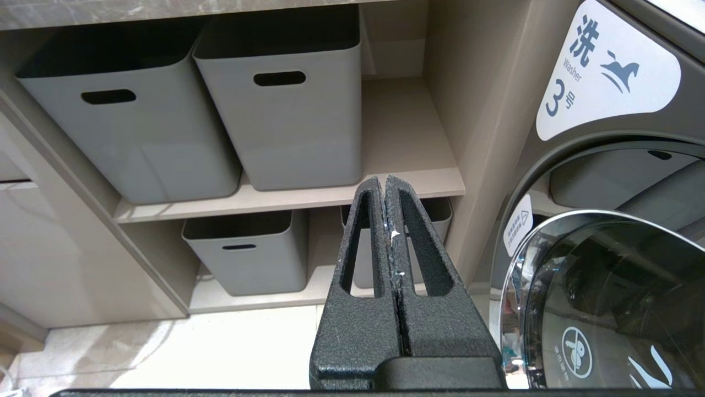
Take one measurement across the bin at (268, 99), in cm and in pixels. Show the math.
Physical span ≈ 22.9 cm
Edge pixels: (215, 103), (360, 94)
Apparent span = sqrt((360 - 215)^2 + (103 - 94)^2) = 145 px
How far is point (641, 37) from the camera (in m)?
0.263
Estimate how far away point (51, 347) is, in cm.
100.3
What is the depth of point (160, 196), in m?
0.710
